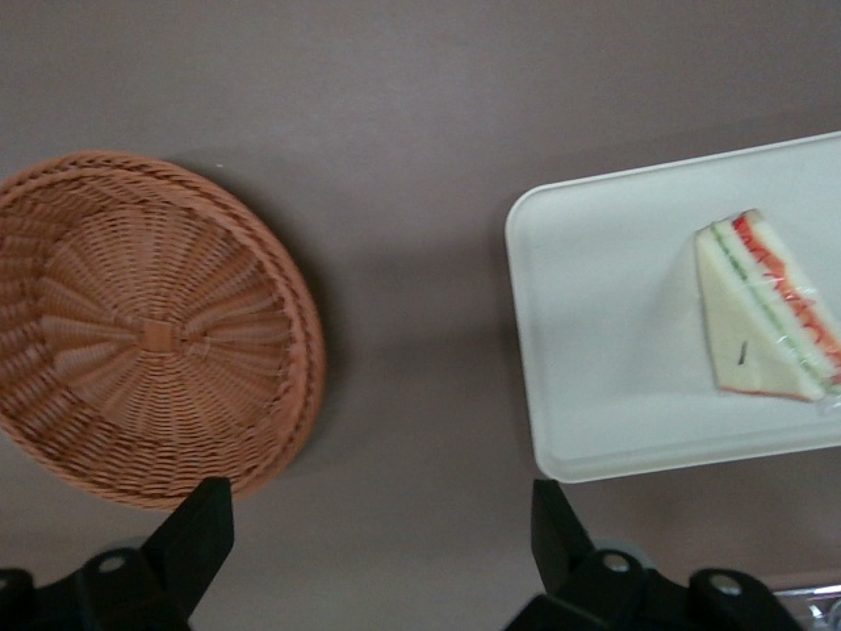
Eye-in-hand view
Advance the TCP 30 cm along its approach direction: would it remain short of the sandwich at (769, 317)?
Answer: no
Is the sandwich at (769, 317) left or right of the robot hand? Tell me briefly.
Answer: right
